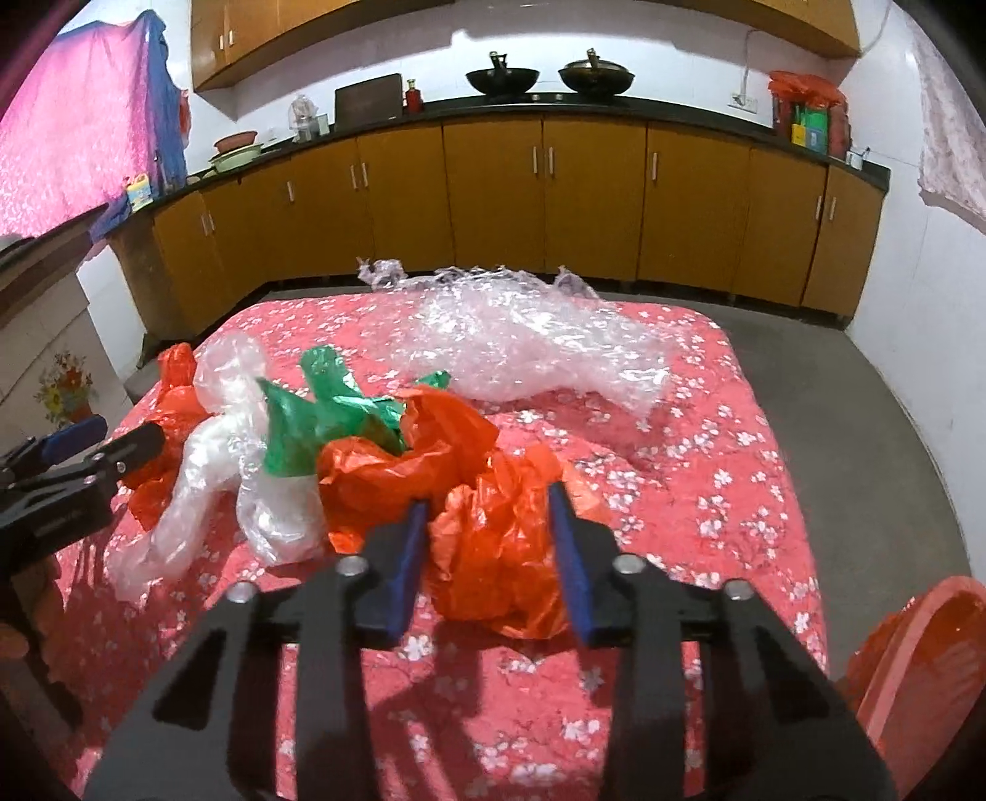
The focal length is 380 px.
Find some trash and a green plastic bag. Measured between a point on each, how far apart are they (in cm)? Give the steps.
Trash: pixel (508, 334), depth ≈ 20.1 cm
Green plastic bag: pixel (299, 429), depth ≈ 11.9 cm
Offset across the image ≈ 8.8 cm
Depth offset = 20.1 - 11.9 = 8.2 cm
Distance = √(offset across the image² + depth offset²) = √(8.8² + 8.2²) = 12.0 cm
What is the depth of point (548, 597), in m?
0.101
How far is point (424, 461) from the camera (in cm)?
10.6
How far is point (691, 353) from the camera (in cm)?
25.7
